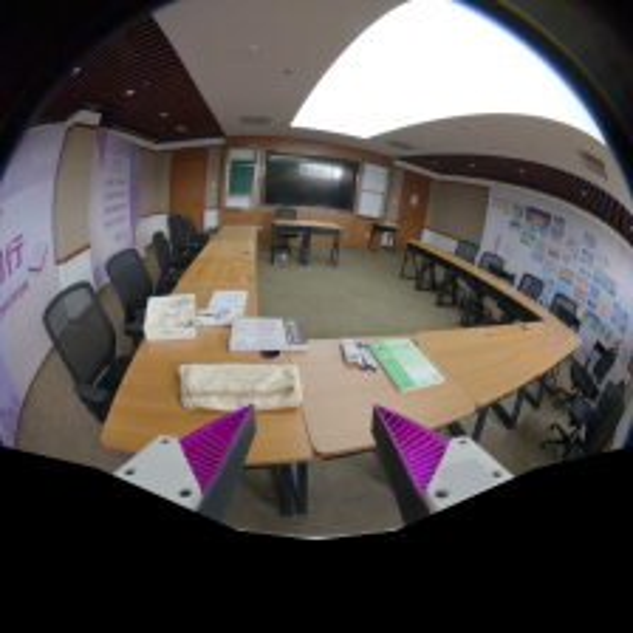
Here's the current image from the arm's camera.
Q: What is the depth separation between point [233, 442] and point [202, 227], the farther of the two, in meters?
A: 5.21m.
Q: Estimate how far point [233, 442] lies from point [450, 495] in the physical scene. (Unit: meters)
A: 0.09m.
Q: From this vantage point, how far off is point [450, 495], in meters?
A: 0.05m.
